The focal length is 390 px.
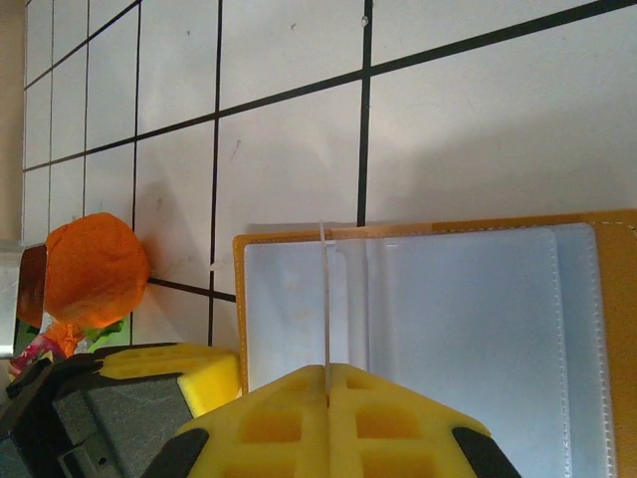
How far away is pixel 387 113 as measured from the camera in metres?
0.148

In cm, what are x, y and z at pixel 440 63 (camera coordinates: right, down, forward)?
(4.2, -6.2, 13.4)

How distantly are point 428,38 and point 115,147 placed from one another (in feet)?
0.854

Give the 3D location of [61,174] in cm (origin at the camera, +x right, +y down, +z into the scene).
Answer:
(-25.7, -6.9, 39.0)

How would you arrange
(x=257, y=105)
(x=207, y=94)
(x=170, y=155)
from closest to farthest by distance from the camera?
(x=257, y=105)
(x=207, y=94)
(x=170, y=155)

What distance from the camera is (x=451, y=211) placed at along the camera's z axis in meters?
0.132

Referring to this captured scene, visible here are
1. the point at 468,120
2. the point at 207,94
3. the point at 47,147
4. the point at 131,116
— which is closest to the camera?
the point at 468,120

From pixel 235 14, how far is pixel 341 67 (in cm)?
8.7

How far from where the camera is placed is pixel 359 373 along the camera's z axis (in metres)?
0.084

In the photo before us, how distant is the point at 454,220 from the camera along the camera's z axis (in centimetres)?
13.1

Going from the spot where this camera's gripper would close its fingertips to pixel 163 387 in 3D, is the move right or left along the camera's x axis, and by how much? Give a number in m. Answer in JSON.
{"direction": "left", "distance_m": 0.066}

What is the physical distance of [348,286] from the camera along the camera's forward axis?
14.8 cm

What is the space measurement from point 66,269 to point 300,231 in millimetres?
141

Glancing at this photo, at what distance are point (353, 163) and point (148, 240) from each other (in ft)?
0.573

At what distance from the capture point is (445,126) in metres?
0.133

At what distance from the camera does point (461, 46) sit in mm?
130

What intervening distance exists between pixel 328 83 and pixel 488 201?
0.279 ft

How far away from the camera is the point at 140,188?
0.915ft

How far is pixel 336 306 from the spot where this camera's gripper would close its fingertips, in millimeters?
59

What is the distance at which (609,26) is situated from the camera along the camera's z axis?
104mm

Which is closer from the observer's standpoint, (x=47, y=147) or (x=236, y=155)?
(x=236, y=155)

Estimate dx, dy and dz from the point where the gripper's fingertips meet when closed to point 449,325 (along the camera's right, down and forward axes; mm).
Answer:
(39, -9, 30)

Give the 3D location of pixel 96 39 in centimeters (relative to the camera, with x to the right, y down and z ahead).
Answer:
(-19.1, -17.5, 33.5)

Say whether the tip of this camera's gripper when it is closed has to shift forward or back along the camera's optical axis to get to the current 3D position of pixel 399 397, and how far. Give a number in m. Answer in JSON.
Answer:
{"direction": "back", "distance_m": 0.020}

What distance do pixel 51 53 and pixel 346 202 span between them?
0.431m

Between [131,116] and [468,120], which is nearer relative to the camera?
[468,120]
